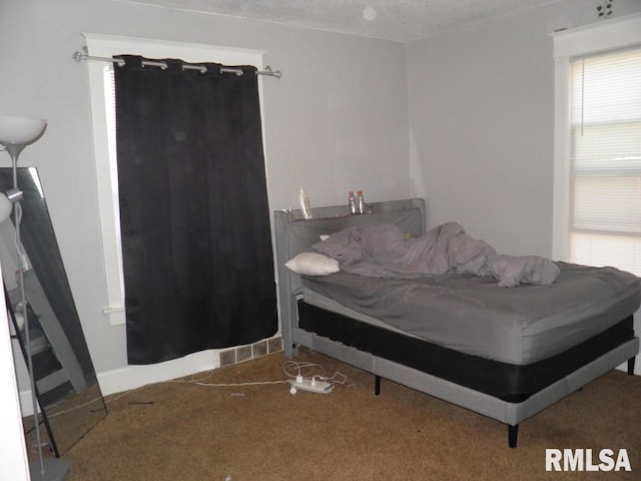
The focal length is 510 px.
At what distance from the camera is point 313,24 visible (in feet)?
12.6

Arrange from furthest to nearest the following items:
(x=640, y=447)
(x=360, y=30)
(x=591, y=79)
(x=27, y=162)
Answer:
(x=360, y=30)
(x=591, y=79)
(x=27, y=162)
(x=640, y=447)

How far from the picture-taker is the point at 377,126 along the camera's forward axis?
174 inches

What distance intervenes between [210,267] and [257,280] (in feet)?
1.20

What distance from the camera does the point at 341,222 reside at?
3.89 meters

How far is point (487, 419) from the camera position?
2.74 meters

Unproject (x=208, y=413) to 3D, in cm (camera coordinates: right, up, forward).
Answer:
(-65, -101, 295)

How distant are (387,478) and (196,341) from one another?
1655mm

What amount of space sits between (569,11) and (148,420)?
12.3ft

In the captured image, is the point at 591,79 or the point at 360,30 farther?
the point at 360,30

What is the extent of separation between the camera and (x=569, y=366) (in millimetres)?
2611

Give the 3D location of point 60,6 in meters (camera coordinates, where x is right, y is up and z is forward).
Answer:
(-1.50, 1.35, 2.91)

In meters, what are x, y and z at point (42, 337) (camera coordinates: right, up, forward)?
(-1.43, -0.50, 2.60)

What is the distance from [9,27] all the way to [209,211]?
1.51 meters

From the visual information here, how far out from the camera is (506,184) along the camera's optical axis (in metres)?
3.95

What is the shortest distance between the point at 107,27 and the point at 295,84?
1.37 meters

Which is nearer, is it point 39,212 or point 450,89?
point 39,212

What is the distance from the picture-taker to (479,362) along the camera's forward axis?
2.50 metres

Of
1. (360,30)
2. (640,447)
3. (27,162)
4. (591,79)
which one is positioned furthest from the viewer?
(360,30)

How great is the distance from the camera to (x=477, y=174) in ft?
13.6

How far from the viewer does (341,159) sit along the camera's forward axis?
4207 millimetres

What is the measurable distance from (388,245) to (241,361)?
4.50 ft

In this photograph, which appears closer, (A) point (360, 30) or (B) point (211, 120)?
(B) point (211, 120)
